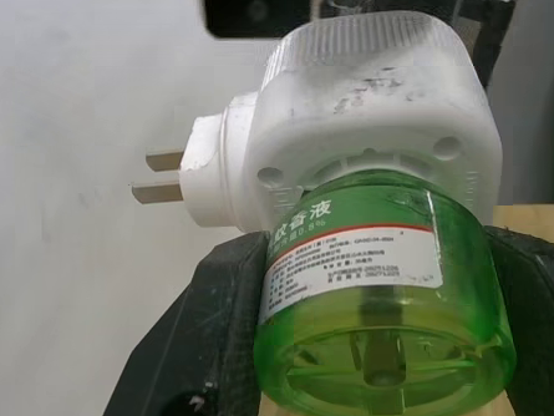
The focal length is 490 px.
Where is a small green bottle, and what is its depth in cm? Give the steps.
Position in the image: (381, 333)
Edge pixels: (263, 298), (502, 298)
Size in pixels = 502 − 263 = 239 px
Real size ≈ 3.6 cm
Distance = focal length × real size ÷ size in pixels = 490 × 3.6 ÷ 239 = 7.4 cm
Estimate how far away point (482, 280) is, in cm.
7.3
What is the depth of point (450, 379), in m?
0.07
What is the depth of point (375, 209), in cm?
7.9
